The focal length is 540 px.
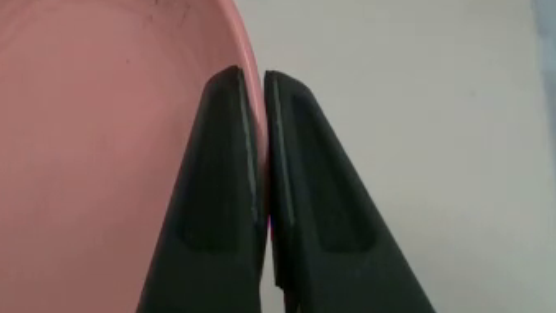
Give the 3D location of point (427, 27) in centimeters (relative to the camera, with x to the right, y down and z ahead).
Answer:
(14.5, -12.8, 53.5)

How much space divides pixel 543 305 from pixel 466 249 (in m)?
0.057

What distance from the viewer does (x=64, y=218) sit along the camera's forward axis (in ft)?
0.518

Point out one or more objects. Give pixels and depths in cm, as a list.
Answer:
- plate [22,136]: 16.7 cm

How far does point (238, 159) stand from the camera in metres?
0.095

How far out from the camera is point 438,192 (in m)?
0.442

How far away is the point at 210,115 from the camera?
10.3 cm

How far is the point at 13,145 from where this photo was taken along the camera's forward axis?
0.168 metres

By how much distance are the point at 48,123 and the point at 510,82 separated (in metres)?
0.439

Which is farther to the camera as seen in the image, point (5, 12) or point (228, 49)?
point (5, 12)

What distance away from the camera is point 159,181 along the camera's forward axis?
0.476 feet

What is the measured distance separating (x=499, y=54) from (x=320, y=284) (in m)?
0.495

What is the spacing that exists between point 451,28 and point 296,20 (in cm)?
15.1

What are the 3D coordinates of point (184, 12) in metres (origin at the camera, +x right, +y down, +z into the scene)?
(-0.025, -0.038, 0.138)

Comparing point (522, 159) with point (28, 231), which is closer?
point (28, 231)

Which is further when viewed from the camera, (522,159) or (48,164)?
(522,159)

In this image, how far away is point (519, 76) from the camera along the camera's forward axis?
502 mm

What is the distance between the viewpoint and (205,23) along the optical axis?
13.1 centimetres
